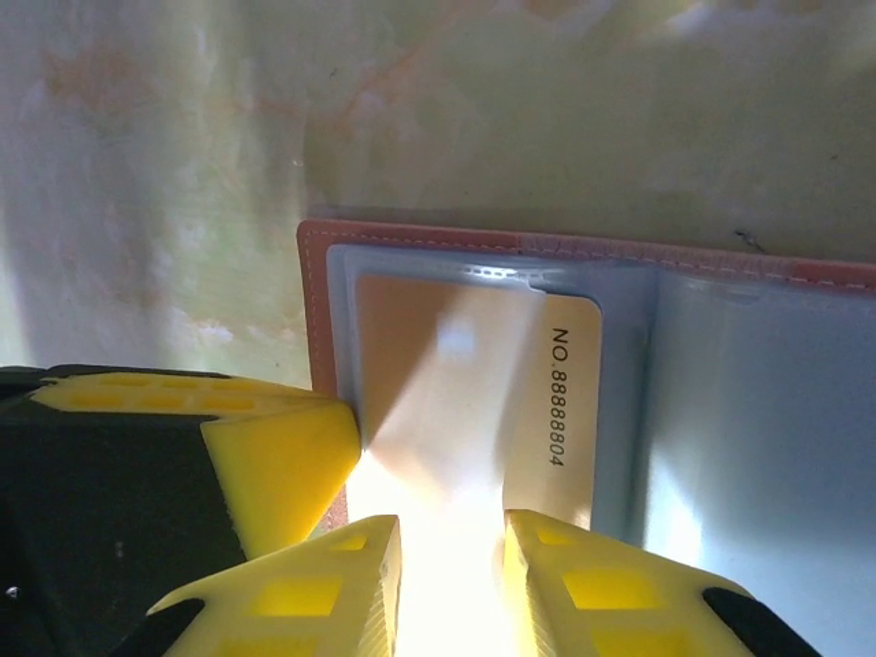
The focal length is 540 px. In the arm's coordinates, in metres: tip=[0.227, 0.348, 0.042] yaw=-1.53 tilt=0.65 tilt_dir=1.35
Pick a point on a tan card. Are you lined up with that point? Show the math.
Tan card: at (472, 412)
Spot straight below the gripper: (509, 484)
Error right in the image ≈ -0.008 m
Error up in the image ≈ 0.014 m
Image right, in the arm's axes = (cos(yaw), sin(yaw)) = (cos(-1.53), sin(-1.53)) = (0.041, -0.999)
Image up, in the arm's axes = (-sin(yaw), cos(yaw)) = (0.999, 0.041)
Move = error right × image right + error up × image up = -0.008 × (0.041, -0.999) + 0.014 × (0.999, 0.041) = (0.014, 0.009) m
Goal = tip + move = (0.227, 0.348) + (0.014, 0.009) = (0.241, 0.357) m
Distance to move = √(0.014² + 0.009²) = 0.017 m
Lined up (within 0.02 m)? 0.017 < 0.02, so yes
